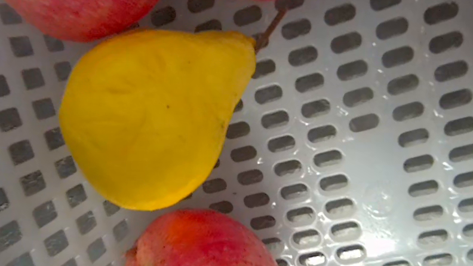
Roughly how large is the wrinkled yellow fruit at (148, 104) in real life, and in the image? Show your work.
True size ≈ 5.0 cm
Edges: (109, 200), (178, 32)
Size in the image = √((178 - 109)² + (200 - 32)²) = 182 px
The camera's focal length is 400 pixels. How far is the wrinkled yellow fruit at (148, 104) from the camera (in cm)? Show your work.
Distance = focal length · true size / size in the image = 400 · 5.0 / 182 = 11.0 cm
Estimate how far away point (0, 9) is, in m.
0.13
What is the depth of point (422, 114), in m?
0.14
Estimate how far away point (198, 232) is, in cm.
13.3
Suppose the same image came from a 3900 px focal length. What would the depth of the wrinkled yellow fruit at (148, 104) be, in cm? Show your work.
Distance = focal length · true size / size in the image = 3900 · 5.0 / 182 = 107.1 cm
